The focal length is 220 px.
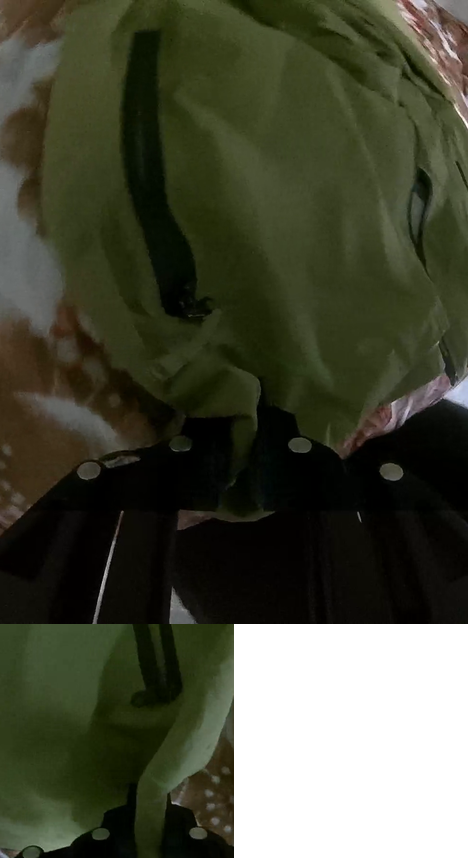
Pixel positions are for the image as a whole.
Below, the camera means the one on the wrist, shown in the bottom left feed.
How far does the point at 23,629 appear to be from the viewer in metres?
0.16

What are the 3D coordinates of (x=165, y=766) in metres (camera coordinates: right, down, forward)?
(0.023, 0.012, 0.106)

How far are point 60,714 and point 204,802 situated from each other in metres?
0.12

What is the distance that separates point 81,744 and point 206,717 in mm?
88

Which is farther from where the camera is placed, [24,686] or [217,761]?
[24,686]

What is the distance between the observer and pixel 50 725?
0.533ft

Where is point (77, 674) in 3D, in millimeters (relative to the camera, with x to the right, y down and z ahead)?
(-29, -46, 154)

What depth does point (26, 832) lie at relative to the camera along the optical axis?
17.4 cm

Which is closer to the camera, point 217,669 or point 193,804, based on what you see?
point 217,669

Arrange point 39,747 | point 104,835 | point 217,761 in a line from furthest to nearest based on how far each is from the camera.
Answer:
point 39,747 > point 217,761 > point 104,835

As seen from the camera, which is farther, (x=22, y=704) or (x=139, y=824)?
(x=22, y=704)

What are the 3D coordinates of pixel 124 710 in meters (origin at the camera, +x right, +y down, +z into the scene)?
(0.004, -0.020, 0.147)

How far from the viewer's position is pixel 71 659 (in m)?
0.15

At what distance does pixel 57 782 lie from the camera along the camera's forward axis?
16.2cm

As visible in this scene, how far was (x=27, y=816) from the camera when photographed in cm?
17.1

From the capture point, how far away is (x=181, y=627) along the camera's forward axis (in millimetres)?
128

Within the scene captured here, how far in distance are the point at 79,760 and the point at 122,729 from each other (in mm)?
38

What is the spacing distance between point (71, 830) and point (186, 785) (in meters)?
0.09

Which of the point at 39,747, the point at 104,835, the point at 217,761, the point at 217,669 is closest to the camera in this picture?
the point at 104,835

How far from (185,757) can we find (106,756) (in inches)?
2.45

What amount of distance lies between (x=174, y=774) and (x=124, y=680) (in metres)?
0.07

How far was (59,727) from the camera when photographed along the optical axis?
160 millimetres

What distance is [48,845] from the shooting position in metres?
0.17
